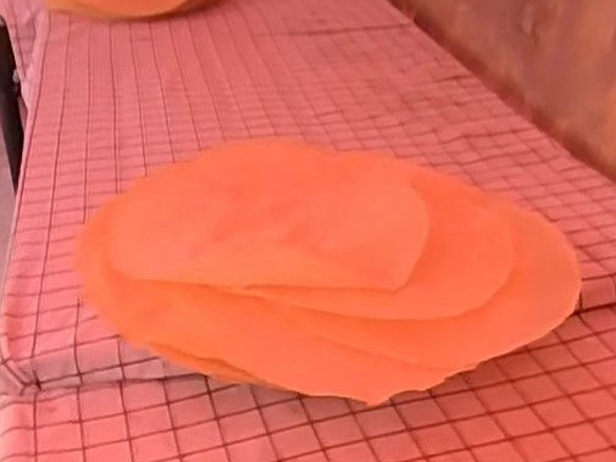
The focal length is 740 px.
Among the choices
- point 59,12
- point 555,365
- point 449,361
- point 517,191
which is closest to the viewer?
point 449,361

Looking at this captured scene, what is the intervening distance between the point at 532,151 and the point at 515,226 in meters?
0.310

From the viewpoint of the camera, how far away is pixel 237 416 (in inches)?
27.78

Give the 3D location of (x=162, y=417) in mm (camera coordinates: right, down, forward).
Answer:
(-139, 179, 712)

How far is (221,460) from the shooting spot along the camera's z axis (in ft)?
2.184

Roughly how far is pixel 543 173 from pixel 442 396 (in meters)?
0.445

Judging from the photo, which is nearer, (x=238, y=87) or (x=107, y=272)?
(x=107, y=272)

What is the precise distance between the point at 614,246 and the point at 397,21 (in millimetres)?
840

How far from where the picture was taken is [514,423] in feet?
2.310

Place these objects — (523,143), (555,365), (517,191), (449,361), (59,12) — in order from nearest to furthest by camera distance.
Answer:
(449,361)
(555,365)
(517,191)
(523,143)
(59,12)

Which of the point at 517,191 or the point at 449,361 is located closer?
the point at 449,361

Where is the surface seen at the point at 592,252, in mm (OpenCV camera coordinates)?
(336, 26, 890)

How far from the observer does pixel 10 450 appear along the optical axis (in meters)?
0.670

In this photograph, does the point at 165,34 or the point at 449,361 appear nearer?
the point at 449,361

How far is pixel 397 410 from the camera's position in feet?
2.361

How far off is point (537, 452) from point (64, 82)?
942 millimetres

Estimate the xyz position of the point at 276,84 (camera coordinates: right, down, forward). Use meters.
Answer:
(-0.057, -0.261, 1.321)

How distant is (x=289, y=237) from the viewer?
82.6 centimetres

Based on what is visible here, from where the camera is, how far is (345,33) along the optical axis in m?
1.532

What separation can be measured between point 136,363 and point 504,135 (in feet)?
2.288

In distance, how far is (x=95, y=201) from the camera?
0.982 metres

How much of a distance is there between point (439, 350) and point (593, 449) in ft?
0.530

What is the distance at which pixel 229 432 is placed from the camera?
69.1 cm
